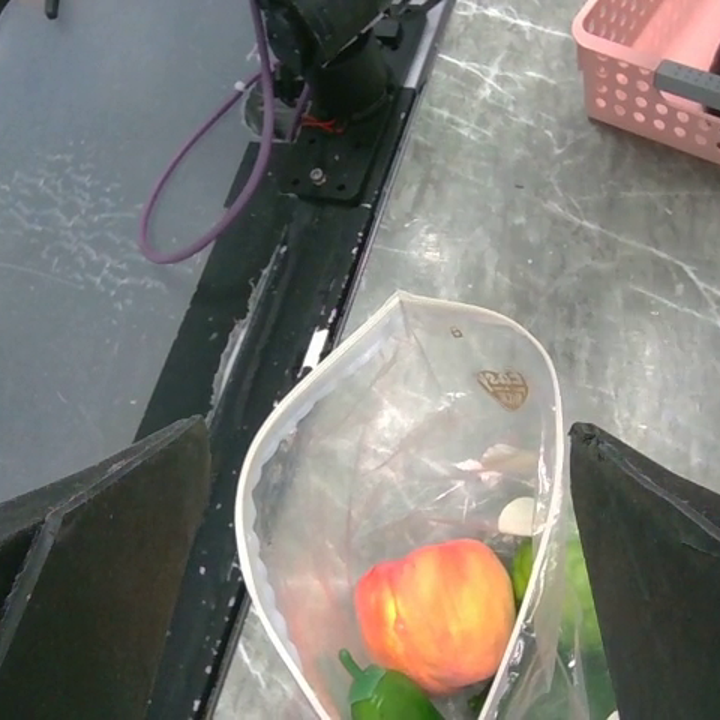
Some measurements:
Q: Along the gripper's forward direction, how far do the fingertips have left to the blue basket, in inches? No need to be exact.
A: I can't find the blue basket in this picture.
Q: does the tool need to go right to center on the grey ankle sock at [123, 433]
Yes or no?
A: This image doesn't seem to have a grey ankle sock in it.
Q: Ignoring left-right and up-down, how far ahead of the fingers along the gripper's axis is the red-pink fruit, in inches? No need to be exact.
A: 1 inch.
